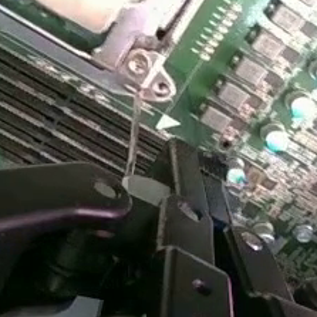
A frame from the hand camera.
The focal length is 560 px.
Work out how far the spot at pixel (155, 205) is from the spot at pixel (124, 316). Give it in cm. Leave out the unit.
3.9

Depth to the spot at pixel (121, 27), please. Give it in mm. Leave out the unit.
191

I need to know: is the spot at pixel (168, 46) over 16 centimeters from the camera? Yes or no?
yes

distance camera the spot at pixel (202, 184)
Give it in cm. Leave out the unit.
14.1

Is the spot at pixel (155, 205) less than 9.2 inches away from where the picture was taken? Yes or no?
yes

